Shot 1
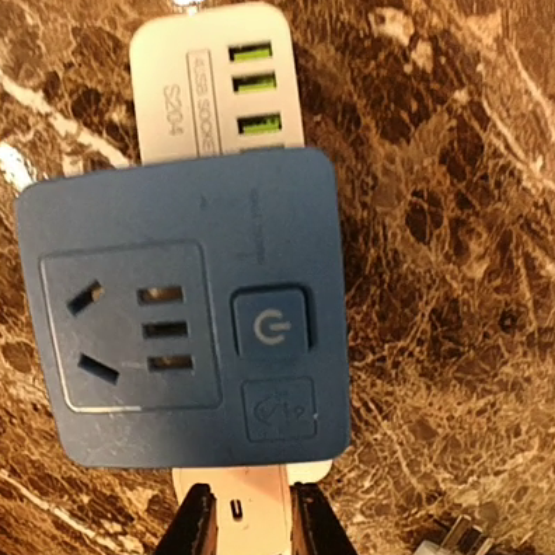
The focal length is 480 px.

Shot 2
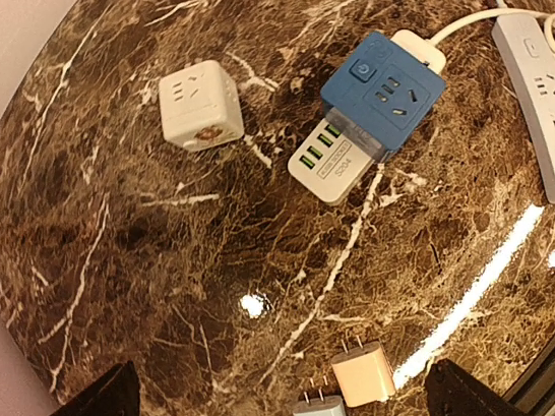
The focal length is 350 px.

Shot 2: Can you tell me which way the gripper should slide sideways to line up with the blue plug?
right
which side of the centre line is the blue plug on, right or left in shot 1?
left
